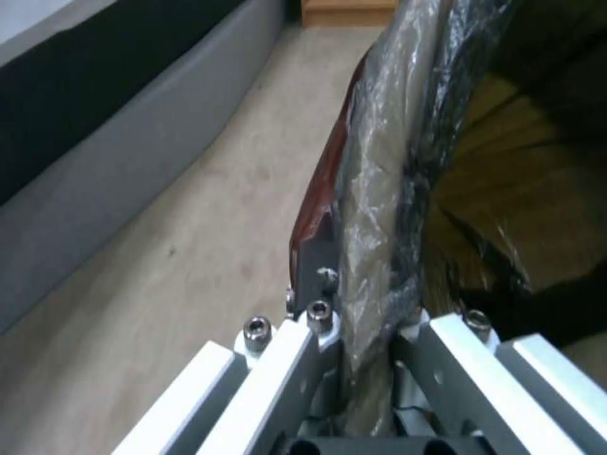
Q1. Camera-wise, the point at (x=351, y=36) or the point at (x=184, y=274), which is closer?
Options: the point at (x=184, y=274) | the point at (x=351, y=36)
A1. the point at (x=184, y=274)

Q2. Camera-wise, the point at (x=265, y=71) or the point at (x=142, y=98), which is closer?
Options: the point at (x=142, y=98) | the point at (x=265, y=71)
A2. the point at (x=142, y=98)

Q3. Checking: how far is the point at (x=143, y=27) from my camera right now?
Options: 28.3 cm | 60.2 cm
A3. 60.2 cm

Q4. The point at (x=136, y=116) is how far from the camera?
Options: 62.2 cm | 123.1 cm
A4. 62.2 cm

